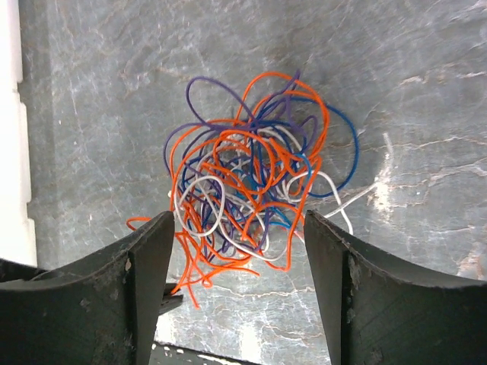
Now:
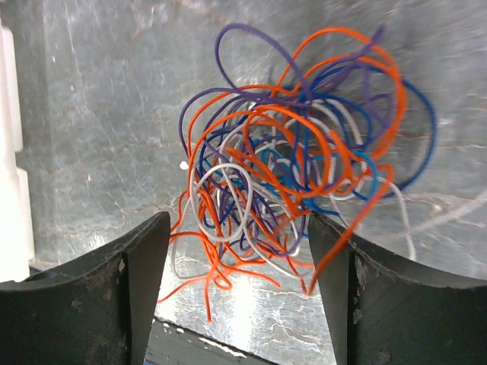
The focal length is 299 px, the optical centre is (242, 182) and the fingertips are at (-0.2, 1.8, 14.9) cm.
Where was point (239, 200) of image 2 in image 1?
[215, 205]
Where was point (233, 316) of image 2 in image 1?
[226, 326]
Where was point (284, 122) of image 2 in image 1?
[245, 143]
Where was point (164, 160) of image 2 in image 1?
[155, 192]
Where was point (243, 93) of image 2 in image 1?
[211, 126]
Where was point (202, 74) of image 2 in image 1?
[179, 119]
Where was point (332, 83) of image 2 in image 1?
[277, 114]
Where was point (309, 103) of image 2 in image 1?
[260, 129]
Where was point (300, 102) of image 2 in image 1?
[252, 126]
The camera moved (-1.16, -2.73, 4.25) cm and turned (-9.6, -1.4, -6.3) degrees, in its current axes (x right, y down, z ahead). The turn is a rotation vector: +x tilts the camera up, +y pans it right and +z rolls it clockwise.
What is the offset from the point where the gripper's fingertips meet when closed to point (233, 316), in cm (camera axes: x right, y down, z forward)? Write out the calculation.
In image 1: (226, 326)
Lens distortion: small
With the camera's turn undone = (226, 326) rotated by (9.6, 1.4, 6.3) degrees = (222, 266)
Parallax in y = 266 - 316 = -50 px
Pixels from centre = 266 - 182 = 84 px
Depth = (focal length * move down - pixels from centre * move ahead) / parallax = (299 * (-2.73) - 84 * 4.25) / (-50) = (-816.27 - 357) / (-50) = -1173.27 / (-50) = 23.5 cm
Right of the camera = (x - centre x) * depth / focal length = (233 - 242) * 23.5 / 299 = -0.7 cm
Down from the camera = (y - centre y) * depth / focal length = (316 - 182) * 23.5 / 299 = 10.5 cm
Offset = (right, down, depth) - fingertips = (-0.7, 10.5, 23.5) - (-0.2, 1.8, 14.9) = (-0.5, 8.7, 8.6) cm
Would the fingertips close on that exact spot? no
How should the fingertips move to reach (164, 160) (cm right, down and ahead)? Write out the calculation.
In image 1: (155, 192)
Lens distortion: small
With the camera's turn undone = (155, 192) rotated by (9.6, 1.4, 6.3) degrees = (164, 133)
Parallax in y = 133 - 160 = -27 px
Pixels from centre = 133 - 182 = -49 px
Depth = (focal length * move down - pixels from centre * move ahead) / parallax = (299 * (-2.73) - (-49) * 4.25) / (-27) = (-816.27 - (-208.25)) / (-27) = -608.02 / (-27) = 22.5 cm
Right of the camera = (x - centre x) * depth / focal length = (164 - 242) * 22.5 / 299 = -5.9 cm
Down from the camera = (y - centre y) * depth / focal length = (160 - 182) * 22.5 / 299 = -1.7 cm
Offset = (right, down, depth) - fingertips = (-5.9, -1.7, 22.5) - (-0.2, 1.8, 14.9) = (-5.7, -3.5, 7.6) cm
Would the fingertips close on that exact spot? no
